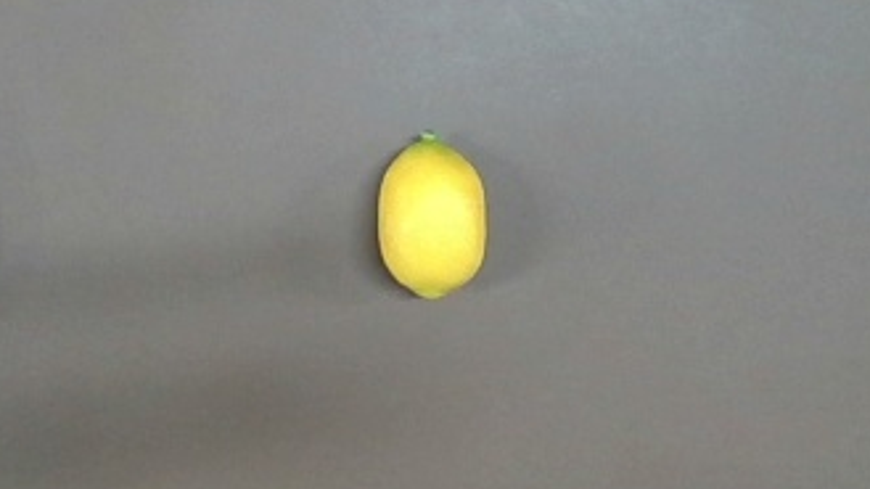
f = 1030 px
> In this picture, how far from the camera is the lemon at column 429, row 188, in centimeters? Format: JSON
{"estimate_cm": 55.9}
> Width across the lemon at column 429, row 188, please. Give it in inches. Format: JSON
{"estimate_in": 2.3}
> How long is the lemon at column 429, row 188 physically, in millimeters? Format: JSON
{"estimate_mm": 91}
